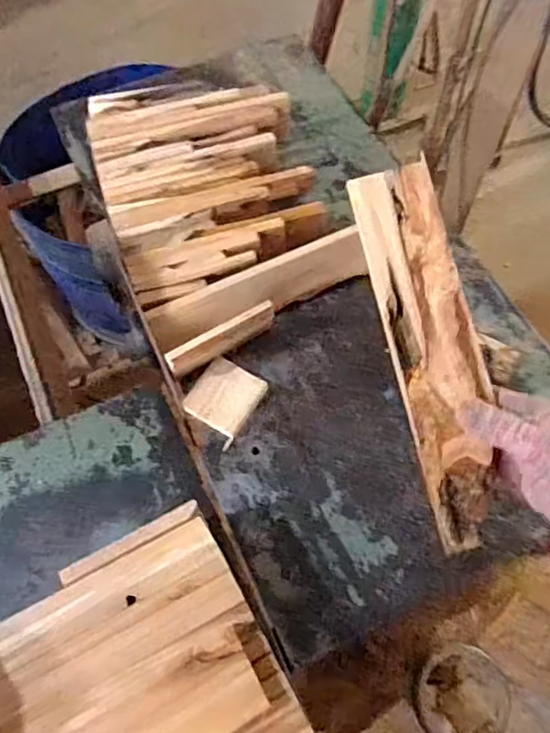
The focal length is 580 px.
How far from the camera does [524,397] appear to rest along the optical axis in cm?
46.4

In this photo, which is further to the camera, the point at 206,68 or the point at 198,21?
the point at 198,21

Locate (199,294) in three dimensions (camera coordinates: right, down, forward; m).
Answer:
(-0.085, -0.080, 0.651)

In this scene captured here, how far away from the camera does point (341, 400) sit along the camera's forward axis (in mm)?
657

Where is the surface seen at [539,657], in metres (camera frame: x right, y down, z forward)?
(0.559, 0.614, 1.231)

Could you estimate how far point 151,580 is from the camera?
0.51 m

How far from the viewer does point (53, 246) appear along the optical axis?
1377mm

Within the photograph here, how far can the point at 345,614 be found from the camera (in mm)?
557

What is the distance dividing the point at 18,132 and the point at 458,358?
4.026 feet

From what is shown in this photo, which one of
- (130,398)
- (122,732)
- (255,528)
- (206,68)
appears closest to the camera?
(122,732)

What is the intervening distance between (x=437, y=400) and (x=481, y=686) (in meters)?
0.32

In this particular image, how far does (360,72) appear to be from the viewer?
1806 millimetres

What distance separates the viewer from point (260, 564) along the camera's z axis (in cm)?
57.7

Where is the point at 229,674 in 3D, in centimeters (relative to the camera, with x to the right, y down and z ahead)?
(-3.6, 24.3, 46.0)

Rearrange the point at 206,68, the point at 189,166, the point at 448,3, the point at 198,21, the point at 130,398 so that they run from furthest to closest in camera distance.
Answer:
the point at 198,21 → the point at 448,3 → the point at 206,68 → the point at 189,166 → the point at 130,398

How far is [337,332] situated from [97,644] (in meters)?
0.41

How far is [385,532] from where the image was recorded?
1.921 feet

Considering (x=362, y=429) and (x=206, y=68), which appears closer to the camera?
(x=362, y=429)

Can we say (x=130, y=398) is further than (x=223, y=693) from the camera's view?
Yes

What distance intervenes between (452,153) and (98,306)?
3.308ft

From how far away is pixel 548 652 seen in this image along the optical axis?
1.23m

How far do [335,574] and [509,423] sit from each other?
240 mm

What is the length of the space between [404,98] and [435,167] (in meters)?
0.47
